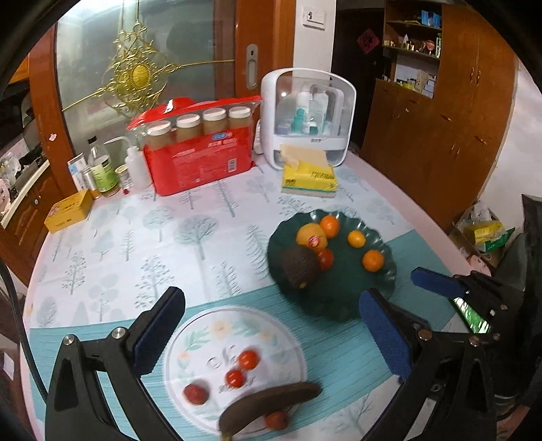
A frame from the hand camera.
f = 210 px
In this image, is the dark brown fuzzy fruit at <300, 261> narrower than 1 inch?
no
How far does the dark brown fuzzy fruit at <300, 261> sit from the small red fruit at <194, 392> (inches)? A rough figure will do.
~9 inches
